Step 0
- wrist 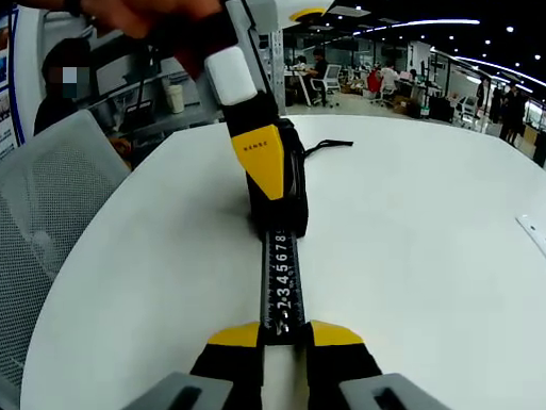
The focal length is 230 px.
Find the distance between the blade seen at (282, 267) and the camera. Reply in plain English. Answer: The blade seen at (282, 267) sits 5.7 inches from the camera.
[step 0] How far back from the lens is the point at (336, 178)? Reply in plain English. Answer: From the lens, the point at (336, 178) is about 10.5 inches away.
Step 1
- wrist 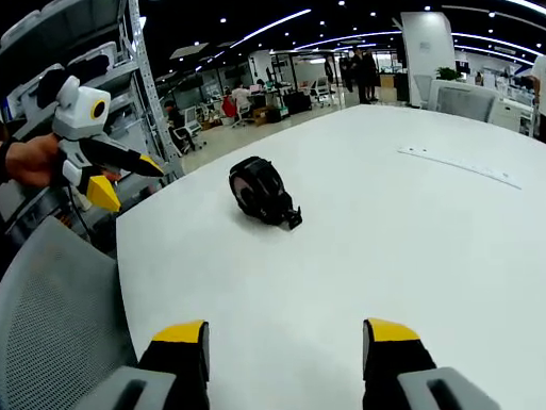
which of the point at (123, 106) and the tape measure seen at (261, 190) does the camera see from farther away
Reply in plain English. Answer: Of the point at (123, 106) and the tape measure seen at (261, 190), the one sitting further away is the point at (123, 106).
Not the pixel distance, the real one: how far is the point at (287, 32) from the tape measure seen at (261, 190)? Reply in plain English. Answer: The distance of the point at (287, 32) from the tape measure seen at (261, 190) is about 260.1 inches.
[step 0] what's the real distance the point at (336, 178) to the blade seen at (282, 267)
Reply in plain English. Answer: The distance of the point at (336, 178) from the blade seen at (282, 267) is about 6.3 inches.
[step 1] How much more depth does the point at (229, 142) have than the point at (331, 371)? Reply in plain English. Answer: Taking the point at (331, 371) as the reference, the point at (229, 142) is farther away by 147.0 inches.
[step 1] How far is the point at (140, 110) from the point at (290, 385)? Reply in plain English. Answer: The 3D distance between the point at (140, 110) and the point at (290, 385) comes to 65.3 inches.
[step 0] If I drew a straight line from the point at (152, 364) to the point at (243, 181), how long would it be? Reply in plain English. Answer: Taking depth into account, the point at (152, 364) and the point at (243, 181) are 8.7 inches apart.
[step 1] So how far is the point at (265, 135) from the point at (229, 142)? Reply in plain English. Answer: The distance from the point at (265, 135) to the point at (229, 142) is 26.7 inches.
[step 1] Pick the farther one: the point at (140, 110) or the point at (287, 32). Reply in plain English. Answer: Of the point at (140, 110) and the point at (287, 32), the one sitting further away is the point at (287, 32).
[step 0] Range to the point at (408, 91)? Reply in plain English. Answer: The point at (408, 91) has a depth from the camera of 144.5 inches.
